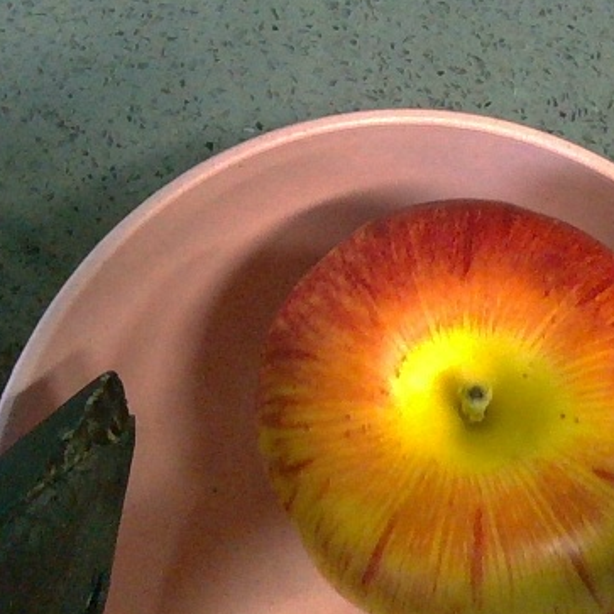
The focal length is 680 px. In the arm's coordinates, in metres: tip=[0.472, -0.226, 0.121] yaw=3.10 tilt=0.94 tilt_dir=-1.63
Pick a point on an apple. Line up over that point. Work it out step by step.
Apple: pixel (479, 416)
Going straight down, the gripper lands at: (398, 381)
Error right in the picture: about 0.009 m
Error up in the picture: about -0.007 m
Picture right, in the arm's axes = (cos(yaw), sin(yaw)) = (cos(3.10), sin(3.10)) = (-0.999, 0.042)
Picture up, in the arm's axes = (-sin(yaw), cos(yaw)) = (-0.042, -0.999)
Move = error right * picture right + error up * picture up = 0.009 * (-0.999, 0.042) + (-0.007) * (-0.042, -0.999) = (-0.009, 0.007) m
Goal = tip + move = (0.472, -0.226) + (-0.009, 0.007) = (0.463, -0.219) m
Distance to move = sqrt((-0.009)^2 + 0.007^2) = 0.011 m
Already lined up (within 0.02 m)? 0.011 < 0.02, so yes
